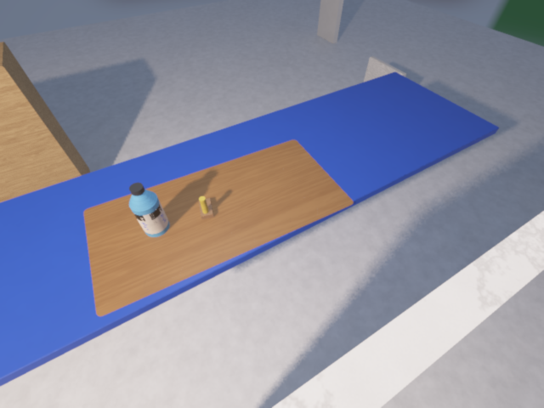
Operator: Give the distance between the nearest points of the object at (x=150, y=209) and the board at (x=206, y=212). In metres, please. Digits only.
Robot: 0.085
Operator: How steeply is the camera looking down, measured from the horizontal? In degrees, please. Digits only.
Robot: 50
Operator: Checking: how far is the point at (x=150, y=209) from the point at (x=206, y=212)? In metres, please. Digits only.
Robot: 0.146
